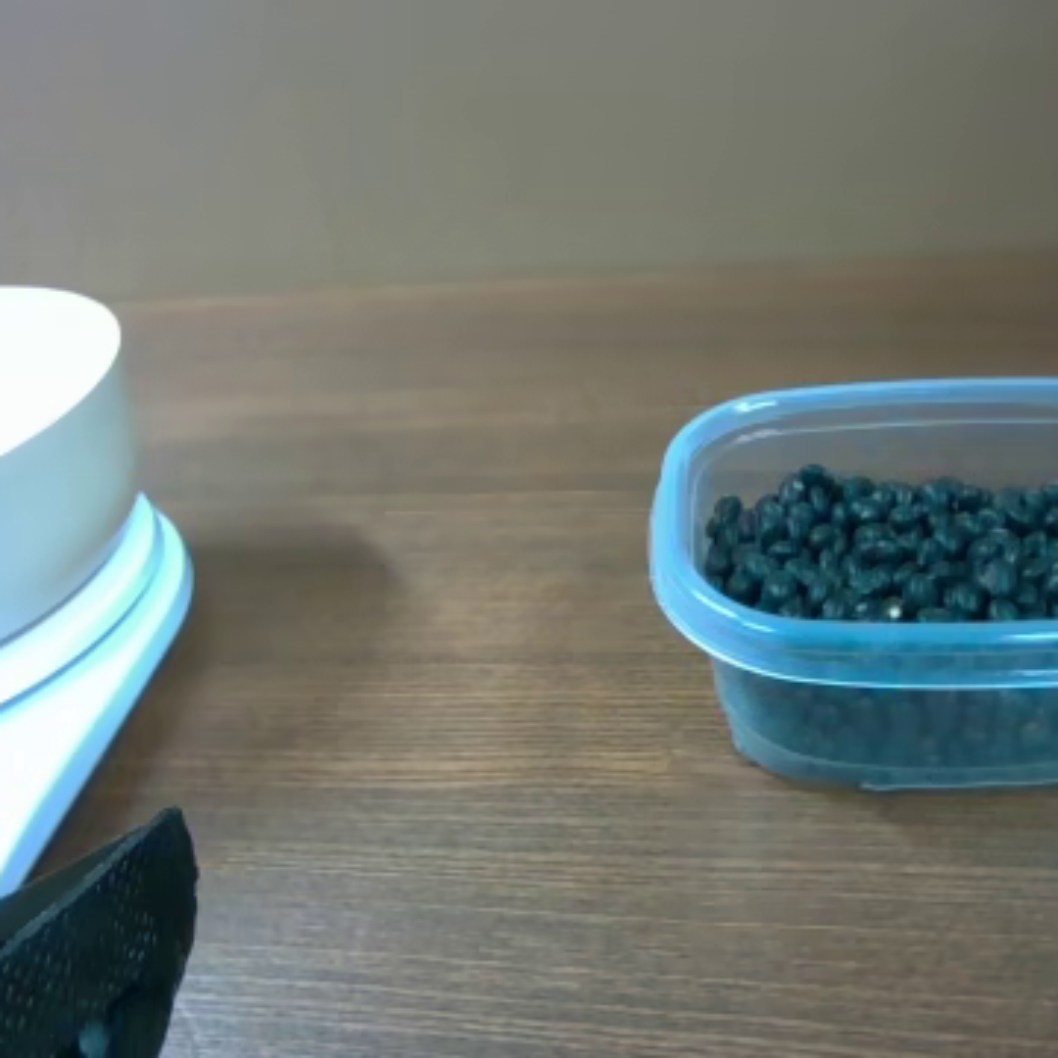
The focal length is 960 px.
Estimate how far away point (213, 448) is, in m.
0.447
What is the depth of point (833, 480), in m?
0.301
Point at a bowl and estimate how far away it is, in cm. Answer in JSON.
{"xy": [1015, 703], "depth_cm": 23.1}
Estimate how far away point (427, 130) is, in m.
0.540
